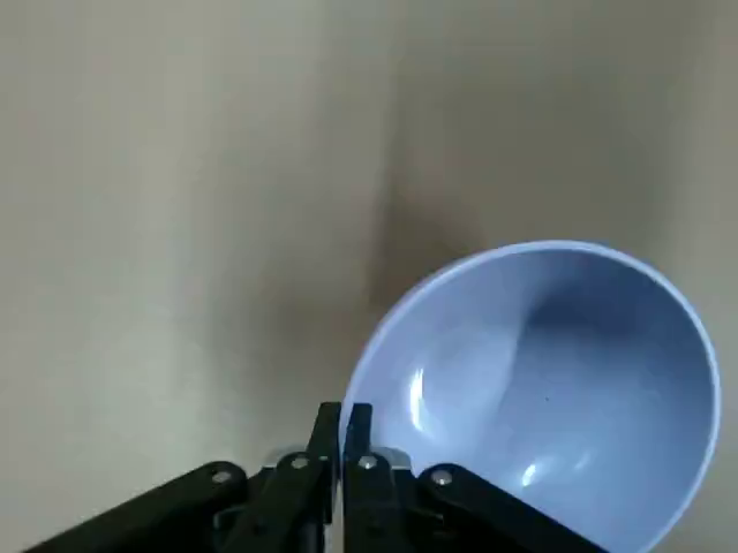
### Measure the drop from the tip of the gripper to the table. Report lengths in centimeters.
The tips are 6.0 centimeters up.

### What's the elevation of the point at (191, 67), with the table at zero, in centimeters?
It's 0.0 centimeters up.

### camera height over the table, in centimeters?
The camera is at 20.6 centimeters.

